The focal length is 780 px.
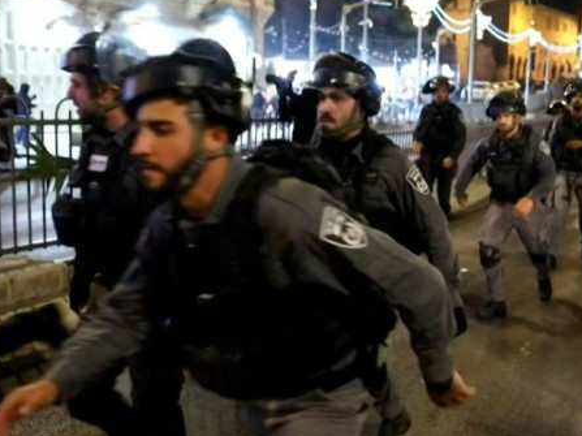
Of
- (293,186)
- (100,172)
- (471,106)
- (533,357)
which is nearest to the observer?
(293,186)

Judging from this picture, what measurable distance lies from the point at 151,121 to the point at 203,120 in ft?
0.49

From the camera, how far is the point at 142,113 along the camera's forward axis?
7.75 ft

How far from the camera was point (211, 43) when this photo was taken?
3.75 meters

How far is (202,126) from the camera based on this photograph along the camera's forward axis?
7.73 ft

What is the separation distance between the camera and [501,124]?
679cm

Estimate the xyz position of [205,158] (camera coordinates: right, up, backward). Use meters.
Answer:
(-0.25, 0.18, -2.34)

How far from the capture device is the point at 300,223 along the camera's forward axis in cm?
222

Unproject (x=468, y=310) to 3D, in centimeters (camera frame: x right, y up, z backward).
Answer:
(160, -84, -691)

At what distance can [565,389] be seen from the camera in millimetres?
5099

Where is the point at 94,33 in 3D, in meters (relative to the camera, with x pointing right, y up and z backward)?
(-1.03, 0.97, -4.20)

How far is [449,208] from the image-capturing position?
36.5 feet

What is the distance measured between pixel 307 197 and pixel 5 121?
418cm

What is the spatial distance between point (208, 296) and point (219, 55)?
5.00 feet

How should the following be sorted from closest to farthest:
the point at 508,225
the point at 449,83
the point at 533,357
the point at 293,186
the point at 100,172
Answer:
the point at 293,186
the point at 100,172
the point at 533,357
the point at 508,225
the point at 449,83

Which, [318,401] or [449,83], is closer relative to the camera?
[318,401]

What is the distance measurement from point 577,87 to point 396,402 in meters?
6.23

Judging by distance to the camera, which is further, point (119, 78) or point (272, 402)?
point (119, 78)

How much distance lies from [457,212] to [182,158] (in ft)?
33.0

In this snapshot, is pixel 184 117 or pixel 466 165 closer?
pixel 184 117

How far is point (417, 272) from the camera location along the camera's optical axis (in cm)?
229

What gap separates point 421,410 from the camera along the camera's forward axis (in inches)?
189

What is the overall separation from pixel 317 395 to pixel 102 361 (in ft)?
2.35
